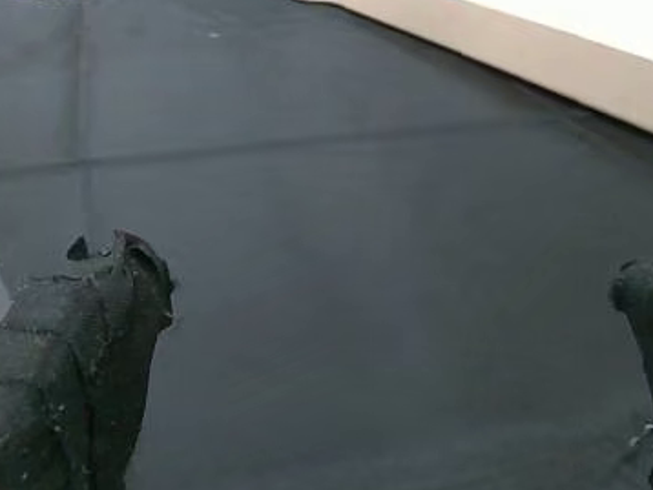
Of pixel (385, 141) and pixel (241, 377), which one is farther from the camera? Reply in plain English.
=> Pixel (385, 141).
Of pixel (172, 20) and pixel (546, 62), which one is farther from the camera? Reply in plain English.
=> Pixel (172, 20).
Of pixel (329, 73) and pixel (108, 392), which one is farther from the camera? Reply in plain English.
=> Pixel (329, 73).
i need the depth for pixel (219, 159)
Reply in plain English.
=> Depth: 31.6 cm.
